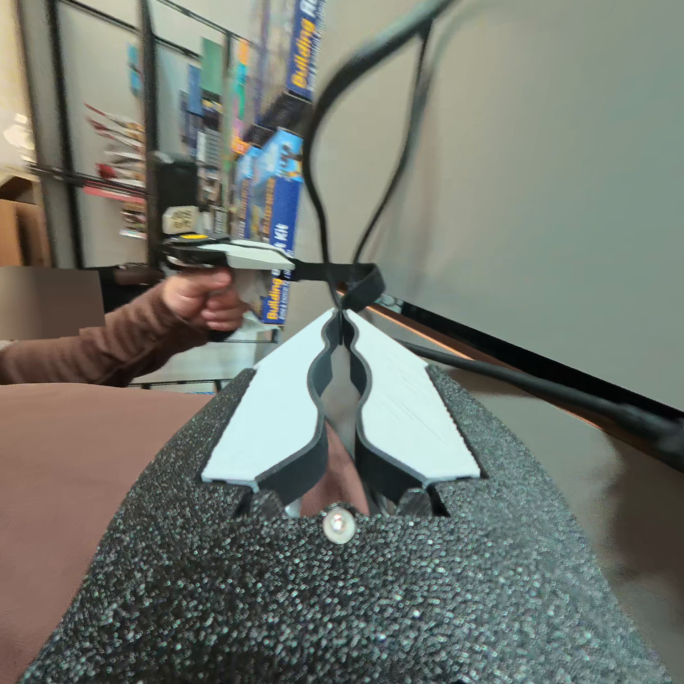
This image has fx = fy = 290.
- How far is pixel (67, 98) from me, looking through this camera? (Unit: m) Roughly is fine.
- The depth is 2.19m.
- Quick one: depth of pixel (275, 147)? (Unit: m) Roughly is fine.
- Looks like 0.48m.
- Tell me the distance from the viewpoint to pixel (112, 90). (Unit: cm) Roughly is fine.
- About 228cm from the camera.
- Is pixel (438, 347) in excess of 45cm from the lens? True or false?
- False.
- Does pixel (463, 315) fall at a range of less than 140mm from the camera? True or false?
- False.
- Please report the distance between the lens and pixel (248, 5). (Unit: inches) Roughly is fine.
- 91in.
